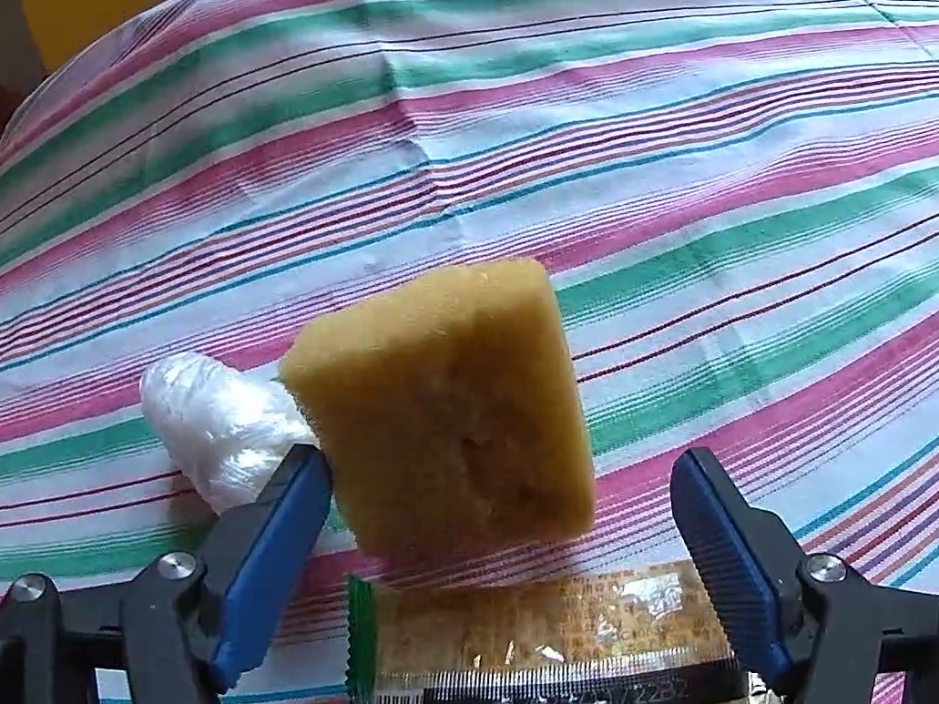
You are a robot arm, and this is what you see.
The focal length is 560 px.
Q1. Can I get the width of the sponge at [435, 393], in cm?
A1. Roughly 5.5 centimeters.

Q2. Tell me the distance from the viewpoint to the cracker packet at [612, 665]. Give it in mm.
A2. I'd estimate 96 millimeters.

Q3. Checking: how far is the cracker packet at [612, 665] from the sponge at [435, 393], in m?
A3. 0.069 meters or so.

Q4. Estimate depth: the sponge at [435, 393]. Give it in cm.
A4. Looks like 10.9 centimeters.

